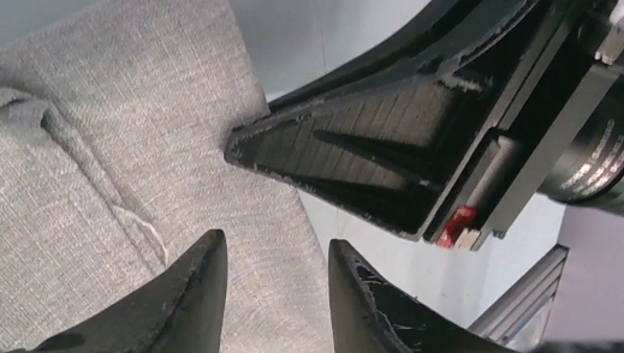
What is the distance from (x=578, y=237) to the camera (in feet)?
2.358

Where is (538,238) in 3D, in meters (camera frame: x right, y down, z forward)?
(0.262, 0.072, 0.616)

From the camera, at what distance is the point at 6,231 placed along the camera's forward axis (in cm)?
16.6

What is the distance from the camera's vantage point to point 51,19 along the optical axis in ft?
0.517

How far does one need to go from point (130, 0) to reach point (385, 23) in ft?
0.491

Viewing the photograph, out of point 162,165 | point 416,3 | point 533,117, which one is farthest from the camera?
point 416,3

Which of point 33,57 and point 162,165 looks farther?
point 162,165

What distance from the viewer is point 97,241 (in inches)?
7.55

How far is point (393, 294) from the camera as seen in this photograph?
0.326 feet

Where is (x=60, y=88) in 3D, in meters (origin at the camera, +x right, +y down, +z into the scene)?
(-0.083, -0.029, 0.165)

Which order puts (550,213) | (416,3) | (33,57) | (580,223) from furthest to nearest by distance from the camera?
(580,223) → (550,213) → (416,3) → (33,57)

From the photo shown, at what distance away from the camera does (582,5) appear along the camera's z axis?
0.159 metres

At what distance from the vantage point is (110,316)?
3.35 inches

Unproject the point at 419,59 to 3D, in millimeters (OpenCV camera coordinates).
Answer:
(36, -40, 181)

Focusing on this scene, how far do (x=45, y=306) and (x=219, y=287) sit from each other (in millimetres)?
90

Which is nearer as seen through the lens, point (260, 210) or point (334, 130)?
point (334, 130)

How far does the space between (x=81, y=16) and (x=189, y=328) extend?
11.9 centimetres

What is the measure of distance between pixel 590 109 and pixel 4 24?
0.181 metres

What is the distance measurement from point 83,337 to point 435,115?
14.5cm

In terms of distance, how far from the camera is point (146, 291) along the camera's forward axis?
9.8 centimetres

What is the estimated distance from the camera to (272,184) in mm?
240

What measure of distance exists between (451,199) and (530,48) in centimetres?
5.7

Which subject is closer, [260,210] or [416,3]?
[260,210]
